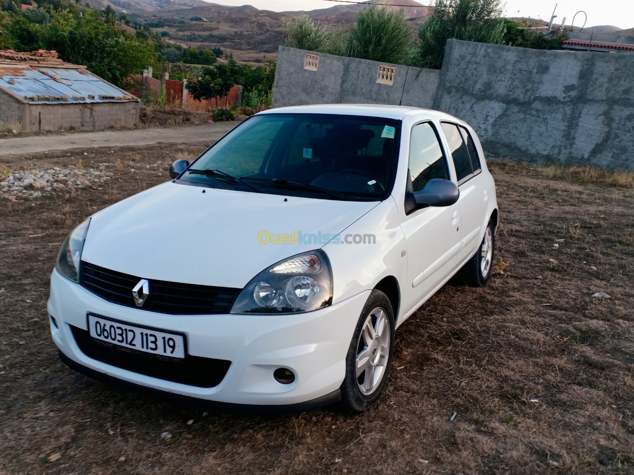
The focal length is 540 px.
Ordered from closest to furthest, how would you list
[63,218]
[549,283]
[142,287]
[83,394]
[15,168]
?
1. [142,287]
2. [83,394]
3. [549,283]
4. [63,218]
5. [15,168]

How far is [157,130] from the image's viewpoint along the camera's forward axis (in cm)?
1788

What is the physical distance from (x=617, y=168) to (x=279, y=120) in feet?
32.8

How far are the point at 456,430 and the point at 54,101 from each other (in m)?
19.3

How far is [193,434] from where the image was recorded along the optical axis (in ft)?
8.75

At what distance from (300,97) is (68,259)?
56.0 ft

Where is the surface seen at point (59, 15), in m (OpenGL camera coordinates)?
(-17.19, 14.81, -35.94)

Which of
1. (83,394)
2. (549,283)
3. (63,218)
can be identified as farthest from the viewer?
(63,218)

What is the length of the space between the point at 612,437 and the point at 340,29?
2208 centimetres

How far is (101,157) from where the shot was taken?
1154cm

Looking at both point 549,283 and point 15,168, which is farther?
point 15,168

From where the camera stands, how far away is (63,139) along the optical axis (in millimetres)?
14477

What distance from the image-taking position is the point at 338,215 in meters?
2.89

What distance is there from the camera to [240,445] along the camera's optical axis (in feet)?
8.45

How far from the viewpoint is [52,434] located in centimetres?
261

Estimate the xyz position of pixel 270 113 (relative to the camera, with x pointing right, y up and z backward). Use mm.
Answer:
(-359, 955, -4156)

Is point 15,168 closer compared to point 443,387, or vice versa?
point 443,387

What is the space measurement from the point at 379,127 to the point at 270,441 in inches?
82.4

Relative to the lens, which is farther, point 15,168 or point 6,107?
point 6,107

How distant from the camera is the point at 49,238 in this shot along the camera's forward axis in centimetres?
590

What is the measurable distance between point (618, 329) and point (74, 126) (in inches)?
738

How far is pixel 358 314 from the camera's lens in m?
2.59

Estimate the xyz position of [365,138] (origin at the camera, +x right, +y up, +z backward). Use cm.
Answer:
(32, 66, -358)
